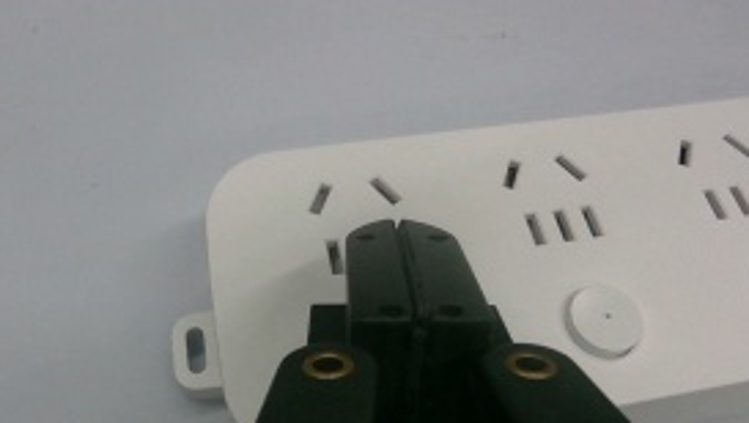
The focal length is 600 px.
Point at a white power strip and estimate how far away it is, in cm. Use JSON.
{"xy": [698, 240], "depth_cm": 12.6}
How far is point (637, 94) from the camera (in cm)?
18.6
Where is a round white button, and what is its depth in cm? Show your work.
Position in the image: (602, 319)
Edge pixels: (566, 322), (640, 322)
Size in the image = 640 - 566 = 74 px
True size ≈ 1.5 cm
Distance = focal length × true size / size in the image = 600 × 1.5 / 74 = 12.2 cm
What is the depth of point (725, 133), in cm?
13.9
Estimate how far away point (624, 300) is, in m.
0.117
